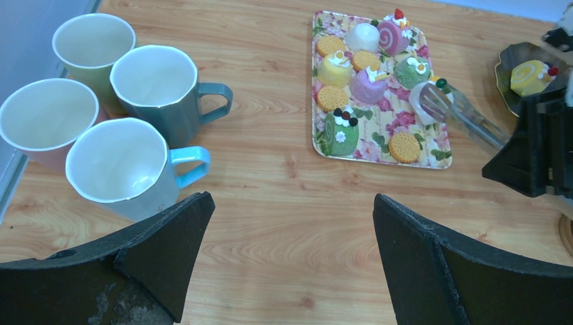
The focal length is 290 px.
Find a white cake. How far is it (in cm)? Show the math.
Location: (363, 36)
Edges: (346, 35), (379, 38)
Size in pixels = √((379 − 346)² + (38 − 35)²) = 33 px
Real size ≈ 5.6 cm
Depth = focal length × real size / size in pixels = 290 × 5.6 / 33 = 49.2 cm
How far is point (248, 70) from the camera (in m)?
0.461
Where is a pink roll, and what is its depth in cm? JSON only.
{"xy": [394, 30], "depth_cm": 48.7}
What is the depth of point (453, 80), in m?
0.526
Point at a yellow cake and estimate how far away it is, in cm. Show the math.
Location: (335, 68)
Edges: (318, 79), (350, 63)
Size in pixels = √((350 − 318)² + (79 − 63)²) = 36 px
Real size ≈ 5.3 cm
Depth = focal length × real size / size in pixels = 290 × 5.3 / 36 = 42.7 cm
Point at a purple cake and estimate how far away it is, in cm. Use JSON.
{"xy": [368, 84], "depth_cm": 44.3}
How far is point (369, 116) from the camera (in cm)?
45.4
